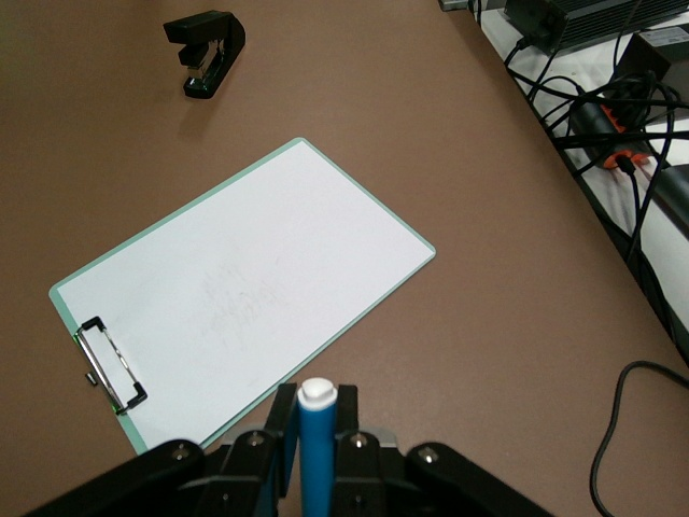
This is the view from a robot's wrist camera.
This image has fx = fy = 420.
The spot at (441, 266) is at a depth of 401 mm.
Looking at the spot at (576, 109) and the spot at (438, 335), what sits nearer the lens is the spot at (438, 335).
The segment joining the spot at (438, 335) and the spot at (576, 109) has a length of 332 mm.
The distance between the lens and the spot at (144, 469) is 104 mm.
Between the spot at (289, 108) and the spot at (447, 270), the greater distance from the camera belongs to the spot at (289, 108).
The estimated depth of the spot at (365, 209) from the camera is 438 mm.
